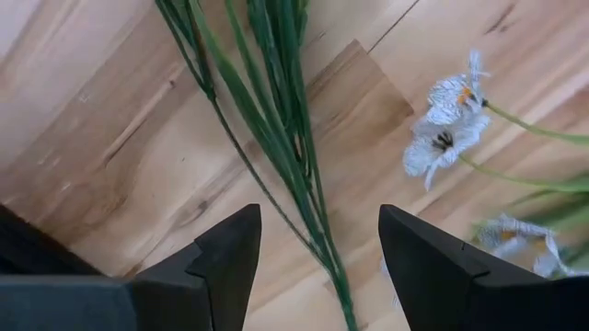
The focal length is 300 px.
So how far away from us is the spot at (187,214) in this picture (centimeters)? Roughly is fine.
16 centimeters
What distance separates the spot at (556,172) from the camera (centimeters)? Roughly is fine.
16 centimeters
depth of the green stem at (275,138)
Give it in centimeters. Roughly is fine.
14 centimeters
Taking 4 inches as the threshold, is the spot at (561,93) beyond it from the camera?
Yes
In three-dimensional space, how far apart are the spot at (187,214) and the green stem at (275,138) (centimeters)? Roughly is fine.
7 centimeters
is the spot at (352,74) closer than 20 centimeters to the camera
Yes
